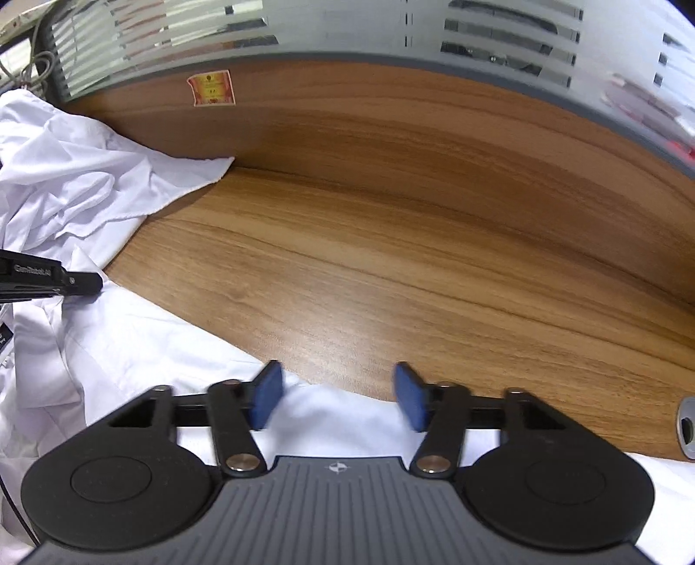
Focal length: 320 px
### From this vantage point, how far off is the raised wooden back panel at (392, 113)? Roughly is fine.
210 millimetres from the camera.

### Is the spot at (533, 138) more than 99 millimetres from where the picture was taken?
yes

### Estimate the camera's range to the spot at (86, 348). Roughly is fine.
Depth: 202 millimetres.

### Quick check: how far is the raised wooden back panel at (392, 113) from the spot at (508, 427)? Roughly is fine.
I get 218 millimetres.

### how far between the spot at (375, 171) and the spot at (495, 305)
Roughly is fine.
143 millimetres or so.

